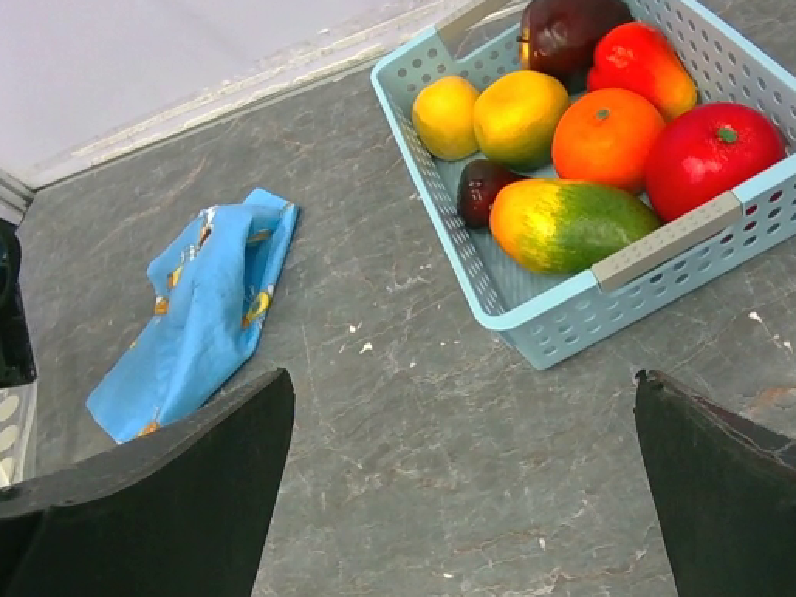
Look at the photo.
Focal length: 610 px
- Distance check: which is farther from the gripper's fingertips, the yellow fruit located at <443, 105> or the light blue basket located at <550, 316>?
= yellow fruit
- To reach the red fruit located at <714, 146> in this image, which way should the light blue basket located at <550, 316> go vertically?
= up
- Identify the direction, left or right, in which the red fruit located at <714, 146> must move to be horizontally centred in the picture.
= left
